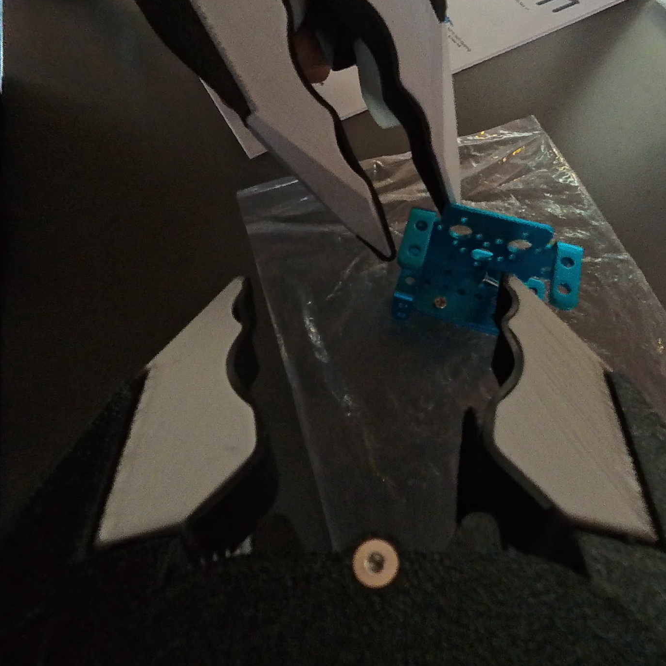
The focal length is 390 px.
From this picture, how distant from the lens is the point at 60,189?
21.6cm

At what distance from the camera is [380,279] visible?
185 millimetres

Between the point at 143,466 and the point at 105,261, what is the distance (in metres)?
0.158

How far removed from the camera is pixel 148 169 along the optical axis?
21.7cm

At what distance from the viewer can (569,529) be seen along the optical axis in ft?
0.189

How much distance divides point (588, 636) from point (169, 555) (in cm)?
5.5

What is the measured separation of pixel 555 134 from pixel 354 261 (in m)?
0.143

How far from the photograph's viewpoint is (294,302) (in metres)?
0.185

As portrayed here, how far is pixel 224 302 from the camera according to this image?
0.387 feet

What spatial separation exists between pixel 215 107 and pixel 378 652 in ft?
0.843

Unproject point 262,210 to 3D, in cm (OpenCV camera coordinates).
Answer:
(-3.5, -6.3, 20.3)

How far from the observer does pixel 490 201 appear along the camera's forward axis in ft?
0.635

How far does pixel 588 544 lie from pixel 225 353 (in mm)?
80

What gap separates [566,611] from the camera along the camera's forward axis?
4.6 cm

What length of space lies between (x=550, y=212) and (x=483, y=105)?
0.081m

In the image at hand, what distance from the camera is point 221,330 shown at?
0.105 m

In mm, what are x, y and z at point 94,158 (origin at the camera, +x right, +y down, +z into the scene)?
(-126, -95, 222)

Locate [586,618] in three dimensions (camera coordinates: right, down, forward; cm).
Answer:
(3.0, 3.3, 4.5)
